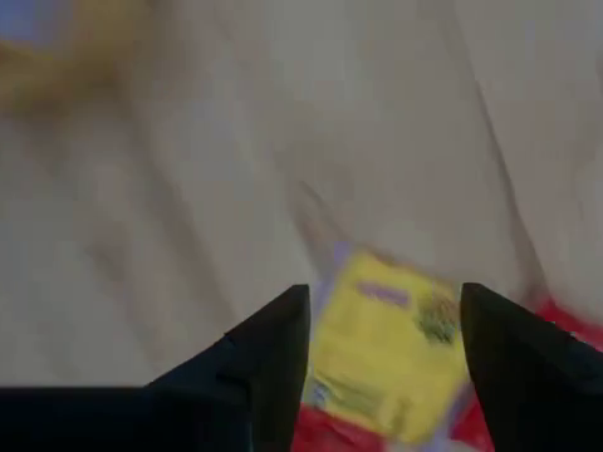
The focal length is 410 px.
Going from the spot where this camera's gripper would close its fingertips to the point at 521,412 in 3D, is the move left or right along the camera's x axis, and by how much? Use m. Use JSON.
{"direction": "right", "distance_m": 0.019}

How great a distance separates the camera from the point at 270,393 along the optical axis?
0.230ft

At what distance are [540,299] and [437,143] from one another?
0.085m

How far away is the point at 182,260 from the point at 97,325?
5.4 cm

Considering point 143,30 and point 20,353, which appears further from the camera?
point 20,353

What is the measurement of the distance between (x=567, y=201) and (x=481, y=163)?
0.133 feet

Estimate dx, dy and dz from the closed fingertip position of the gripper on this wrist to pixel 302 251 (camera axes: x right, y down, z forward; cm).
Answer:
(-2.0, -0.8, 7.3)

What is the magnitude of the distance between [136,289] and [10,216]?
0.063 metres

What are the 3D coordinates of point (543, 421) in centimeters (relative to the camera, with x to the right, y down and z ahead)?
(4.0, 3.2, 6.3)

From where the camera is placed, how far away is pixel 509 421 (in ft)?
0.243

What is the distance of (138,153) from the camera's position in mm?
179

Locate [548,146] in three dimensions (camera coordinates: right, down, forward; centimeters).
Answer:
(10.2, -3.3, 15.9)

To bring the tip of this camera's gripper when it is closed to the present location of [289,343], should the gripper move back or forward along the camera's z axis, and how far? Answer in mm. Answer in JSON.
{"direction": "back", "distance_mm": 27}

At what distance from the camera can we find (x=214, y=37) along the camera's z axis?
0.165m

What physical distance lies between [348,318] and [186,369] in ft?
0.418

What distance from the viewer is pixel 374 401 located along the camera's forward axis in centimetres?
18.8

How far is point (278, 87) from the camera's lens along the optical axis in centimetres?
16.6

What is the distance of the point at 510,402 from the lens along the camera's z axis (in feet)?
0.239

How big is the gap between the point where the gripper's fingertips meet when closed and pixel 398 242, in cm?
7.1

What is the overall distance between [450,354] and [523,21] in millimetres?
143

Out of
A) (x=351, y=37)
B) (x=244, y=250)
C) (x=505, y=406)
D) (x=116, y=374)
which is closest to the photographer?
(x=505, y=406)

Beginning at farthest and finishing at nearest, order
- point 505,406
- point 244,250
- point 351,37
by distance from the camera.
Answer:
point 244,250 > point 351,37 > point 505,406

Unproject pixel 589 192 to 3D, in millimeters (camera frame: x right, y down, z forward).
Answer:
(122, -14, 161)

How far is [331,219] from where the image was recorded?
0.576 feet

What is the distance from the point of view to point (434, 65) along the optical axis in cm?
15.7

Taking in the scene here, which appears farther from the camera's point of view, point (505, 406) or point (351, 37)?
point (351, 37)

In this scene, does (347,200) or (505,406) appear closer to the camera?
(505,406)
